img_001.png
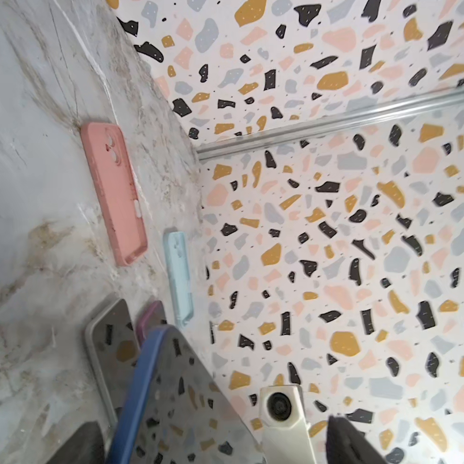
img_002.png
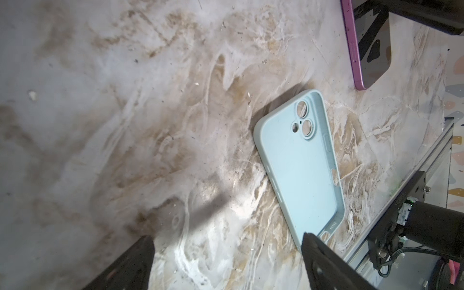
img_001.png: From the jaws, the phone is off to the left as seen in the photo.
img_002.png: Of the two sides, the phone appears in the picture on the right.
